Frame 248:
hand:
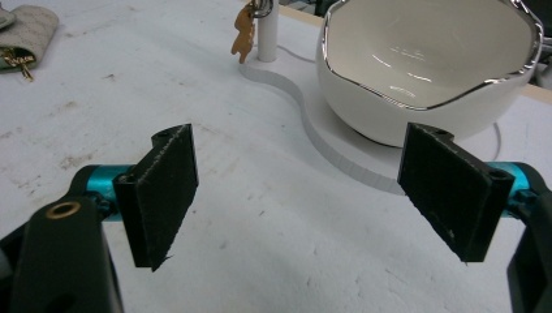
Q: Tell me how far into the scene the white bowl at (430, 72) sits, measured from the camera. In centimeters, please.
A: ~24.4 centimetres
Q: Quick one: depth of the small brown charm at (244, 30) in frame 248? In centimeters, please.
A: ~25.4 centimetres
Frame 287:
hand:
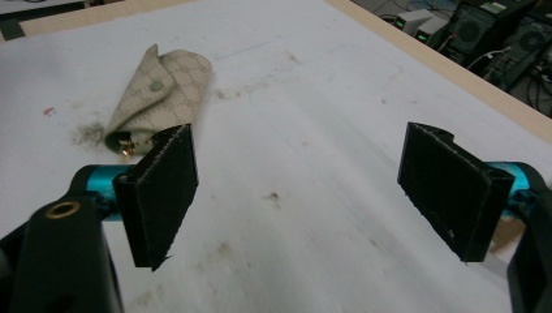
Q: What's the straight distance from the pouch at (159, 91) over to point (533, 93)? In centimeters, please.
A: ~187.0 centimetres
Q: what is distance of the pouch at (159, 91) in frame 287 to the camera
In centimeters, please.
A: ~21.7 centimetres
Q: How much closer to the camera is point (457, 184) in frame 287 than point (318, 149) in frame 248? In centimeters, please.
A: 14.3 centimetres
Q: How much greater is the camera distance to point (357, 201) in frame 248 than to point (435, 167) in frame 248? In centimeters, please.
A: ~10.4 centimetres
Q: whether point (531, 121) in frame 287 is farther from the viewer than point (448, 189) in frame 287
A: yes
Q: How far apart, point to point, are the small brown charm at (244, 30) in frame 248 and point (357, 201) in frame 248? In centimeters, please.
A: ~17.7 centimetres
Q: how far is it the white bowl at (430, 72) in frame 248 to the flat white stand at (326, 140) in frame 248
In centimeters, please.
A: ~11.5 centimetres
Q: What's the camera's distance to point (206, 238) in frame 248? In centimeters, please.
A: ~17.2 centimetres
